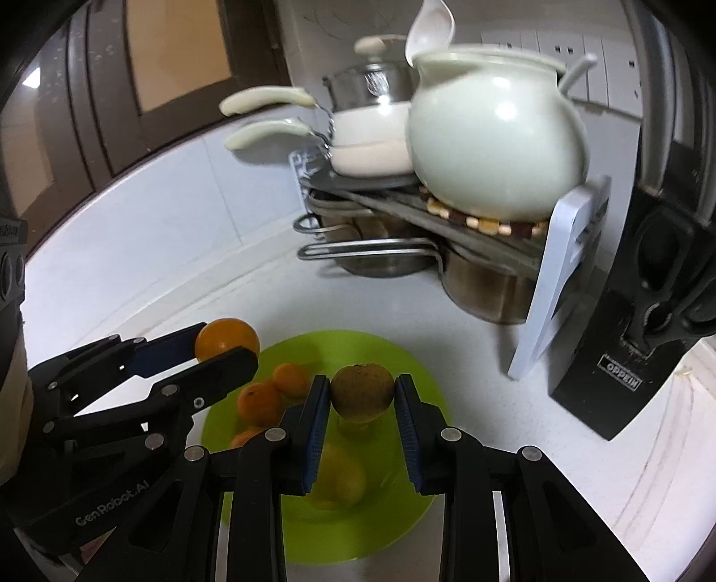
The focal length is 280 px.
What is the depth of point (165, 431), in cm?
6.9
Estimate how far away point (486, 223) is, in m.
0.184
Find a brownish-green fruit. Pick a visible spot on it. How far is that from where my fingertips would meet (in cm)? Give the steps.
Where the fingertips would meet: at (364, 383), depth ≈ 12.9 cm
Brownish-green fruit: at (363, 392), depth ≈ 11.0 cm
Ahead = object depth - fingertip depth = 11.0 - 12.9 = -1.9 cm
Right of the fingertips ≈ -0.1 cm
Down from the fingertips ≈ -0.2 cm
Total distance = √(ahead² + right² + down²) = √((-1.9)² + (-0.1)² + (-0.2)²) = 1.9 cm
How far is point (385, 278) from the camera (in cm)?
37.4
